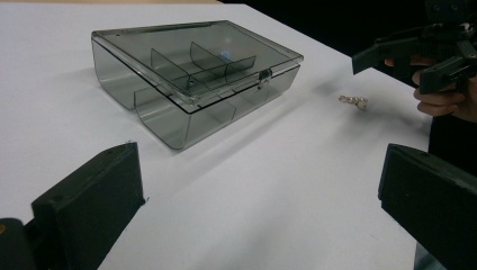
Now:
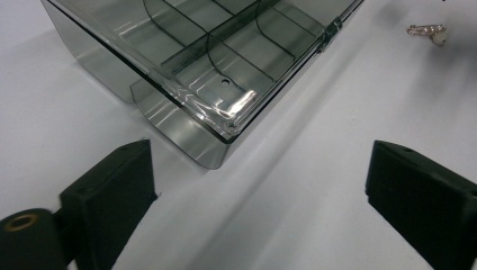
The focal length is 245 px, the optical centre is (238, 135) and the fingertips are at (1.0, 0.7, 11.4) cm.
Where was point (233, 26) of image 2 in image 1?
[209, 76]
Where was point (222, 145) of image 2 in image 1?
[186, 116]
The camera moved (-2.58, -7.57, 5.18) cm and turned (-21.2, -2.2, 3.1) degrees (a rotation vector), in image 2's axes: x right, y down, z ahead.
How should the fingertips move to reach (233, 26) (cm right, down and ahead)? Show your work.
Same point in image 1: (209, 76)
Lens distortion: small
Without the rotation = (209, 76) rotated by (21.2, 2.2, -3.1) degrees = (208, -32)
Shift in y = -32 - 26 = -58 px
Pixels from centre = -32 - 135 = -167 px
Depth = (focal length * move down - pixels from centre * move ahead) / shift = (245 * (-7.57) - (-167) * 5.18) / (-58) = (-1854.65 - (-865.06)) / (-58) = -989.59 / (-58) = 17.1 cm
Right of the camera = (x - centre x) * depth / focal length = (233 - 238) * 17.1 / 245 = -0.3 cm
Down from the camera = (y - centre y) * depth / focal length = (26 - 135) * 17.1 / 245 = -7.6 cm
Offset = (right, down, depth) - fingertips = (-0.3, -7.6, 17.1) - (1.0, 0.7, 11.4) = (-1.3, -8.3, 5.7) cm
Between the fingers? no
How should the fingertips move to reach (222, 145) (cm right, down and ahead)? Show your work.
Same point in image 1: (186, 116)
Lens distortion: small
Without the rotation = (186, 116) rotated by (21.2, 2.2, -3.1) degrees = (187, 21)
Shift in y = 21 - 145 = -124 px
Pixels from centre = 21 - 135 = -114 px
Depth = (focal length * move down - pixels from centre * move ahead) / shift = (245 * (-7.57) - (-114) * 5.18) / (-124) = (-1854.65 - (-590.52)) / (-124) = -1264.13 / (-124) = 10.2 cm
Right of the camera = (x - centre x) * depth / focal length = (222 - 238) * 10.2 / 245 = -0.7 cm
Down from the camera = (y - centre y) * depth / focal length = (145 - 135) * 10.2 / 245 = 0.4 cm
Offset = (right, down, depth) - fingertips = (-0.7, 0.4, 10.2) - (1.0, 0.7, 11.4) = (-1.7, -0.3, -1.2) cm
Between the fingers? yes
